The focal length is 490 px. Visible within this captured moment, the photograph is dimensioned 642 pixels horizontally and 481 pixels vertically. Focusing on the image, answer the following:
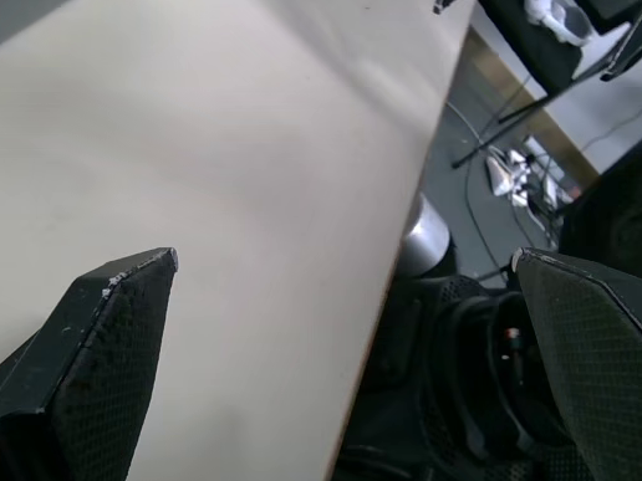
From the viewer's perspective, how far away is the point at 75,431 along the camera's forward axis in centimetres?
6.0

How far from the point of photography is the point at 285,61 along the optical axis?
20.1 cm

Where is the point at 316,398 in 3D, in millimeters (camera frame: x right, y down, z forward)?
(-1, 47, 148)

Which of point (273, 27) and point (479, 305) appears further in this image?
point (479, 305)

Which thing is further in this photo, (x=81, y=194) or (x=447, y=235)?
(x=447, y=235)

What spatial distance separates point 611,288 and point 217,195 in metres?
0.110

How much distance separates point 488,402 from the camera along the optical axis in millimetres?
252

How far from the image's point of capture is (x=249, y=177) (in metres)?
0.164

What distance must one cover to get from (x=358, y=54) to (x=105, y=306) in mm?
205

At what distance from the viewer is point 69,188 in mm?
124

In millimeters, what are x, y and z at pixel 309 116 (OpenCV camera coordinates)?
(-5, -50, 196)

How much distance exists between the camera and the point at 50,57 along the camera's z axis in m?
0.135

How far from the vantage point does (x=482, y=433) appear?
253 mm

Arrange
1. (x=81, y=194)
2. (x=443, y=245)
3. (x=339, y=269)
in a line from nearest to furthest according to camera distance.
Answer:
(x=81, y=194) → (x=339, y=269) → (x=443, y=245)

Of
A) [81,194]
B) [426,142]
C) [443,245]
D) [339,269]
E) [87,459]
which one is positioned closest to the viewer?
[87,459]

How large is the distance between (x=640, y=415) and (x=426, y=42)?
10.56 inches

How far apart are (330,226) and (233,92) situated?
0.197 feet

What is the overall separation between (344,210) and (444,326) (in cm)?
12.5

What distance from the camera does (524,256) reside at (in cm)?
10.4

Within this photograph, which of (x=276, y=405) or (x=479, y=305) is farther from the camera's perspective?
(x=479, y=305)

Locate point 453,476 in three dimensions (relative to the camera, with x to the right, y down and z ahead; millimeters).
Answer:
(68, 121, 256)

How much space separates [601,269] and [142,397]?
80 mm

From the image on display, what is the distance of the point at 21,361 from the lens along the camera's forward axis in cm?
6.0
